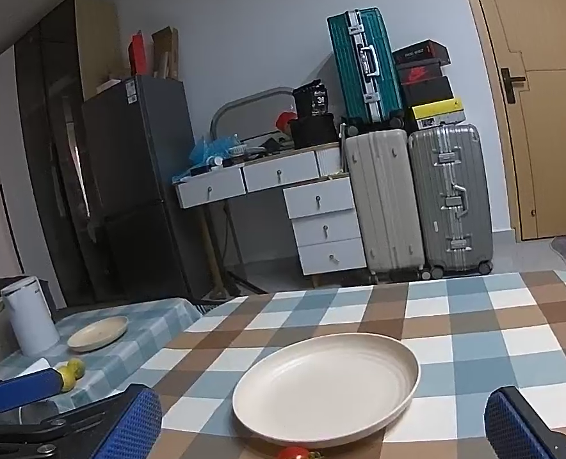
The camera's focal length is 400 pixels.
### Am I right that the spot at <307, 36> is closer to the camera than the spot at <465, 228>, or not? Format: JSON
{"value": false}

### Am I right that the spot at <98, 43> is closer to the camera than the spot at <337, 156>, or not? Format: JSON
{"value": false}

### Am I right that the spot at <71, 187> is closer to the camera than the spot at <270, 393>, or not? Format: JSON
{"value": false}

### i need the depth for the spot at <319, 26>
[feet] Roughly is fine. Format: JSON
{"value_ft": 7}

### If I drew a straight line from the spot at <465, 228> to the spot at <71, 187>, how long would it be? [feet] Roughly is fine. Format: JSON
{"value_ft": 8}

### how far the spot at <98, 43> from the spot at <307, 36>
[feet] Roughly is fine. Format: JSON
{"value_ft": 5}

### Distance between the spot at <319, 26> and the spot at <270, 393> please
[feet] Roughly is fine. Format: JSON
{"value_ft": 8}

